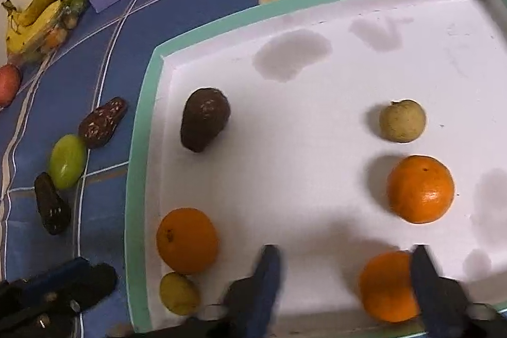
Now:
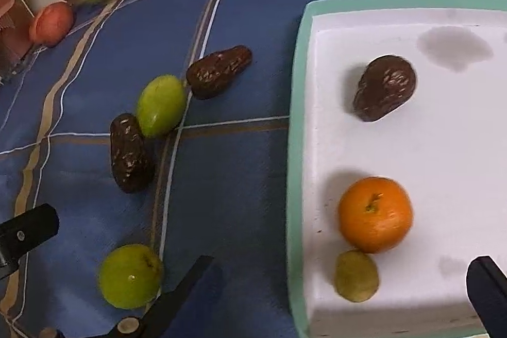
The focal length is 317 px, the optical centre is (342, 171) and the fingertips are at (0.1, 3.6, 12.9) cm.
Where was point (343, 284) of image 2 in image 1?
[165, 302]
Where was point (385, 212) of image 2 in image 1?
[179, 241]
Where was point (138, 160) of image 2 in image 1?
[52, 210]
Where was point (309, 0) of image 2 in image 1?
[160, 43]
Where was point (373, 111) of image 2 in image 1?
[199, 142]
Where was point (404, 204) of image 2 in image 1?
[207, 230]
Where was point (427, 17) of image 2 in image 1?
[265, 29]
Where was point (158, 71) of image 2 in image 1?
[70, 128]
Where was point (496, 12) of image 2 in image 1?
[339, 2]
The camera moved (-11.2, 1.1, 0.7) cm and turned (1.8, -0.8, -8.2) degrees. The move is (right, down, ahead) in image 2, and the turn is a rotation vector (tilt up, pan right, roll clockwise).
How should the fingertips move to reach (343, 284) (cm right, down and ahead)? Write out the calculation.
Match in image 1: (165, 302)
Lens distortion: too large to triangulate
Depth ≈ 14.5 cm
Right of the camera ≈ 0.1 cm
Down from the camera ≈ 5.4 cm
From the fingertips = (right, down, depth) - fingertips = (0.1, 5.4, 14.5) - (0.1, 3.6, 12.9) = (0.0, 1.8, 1.6) cm
Is that point where the fingertips would close? no
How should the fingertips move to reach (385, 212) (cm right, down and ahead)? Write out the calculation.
Match in image 1: (179, 241)
Lens distortion: too large to triangulate
Depth ≈ 14.7 cm
Right of the camera = (x - centre x) * depth / focal length = (385 - 342) * 14.7 / 317 = 2.0 cm
Down from the camera = (y - centre y) * depth / focal length = (212 - 171) * 14.7 / 317 = 1.9 cm
From the fingertips = (right, down, depth) - fingertips = (2.0, 1.9, 14.7) - (0.1, 3.6, 12.9) = (1.9, -1.7, 1.8) cm
Is that point where the fingertips would close? no
